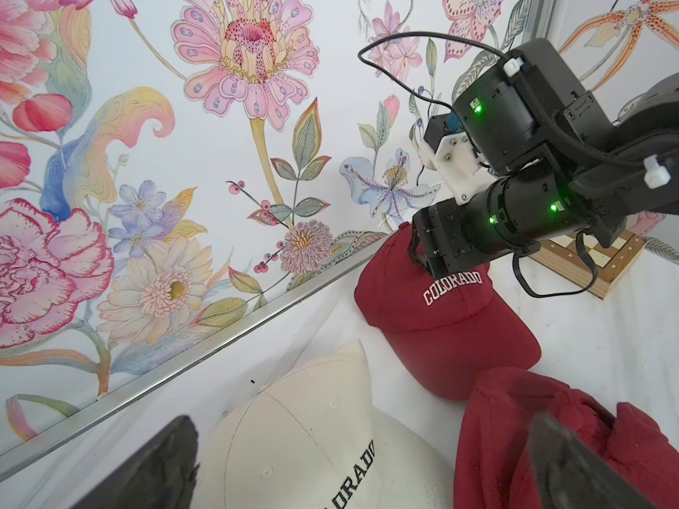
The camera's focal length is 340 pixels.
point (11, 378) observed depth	0.371 m
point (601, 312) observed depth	0.413 m
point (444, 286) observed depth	0.387 m
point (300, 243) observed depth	0.506 m
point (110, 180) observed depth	0.339 m
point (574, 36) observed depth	0.511 m
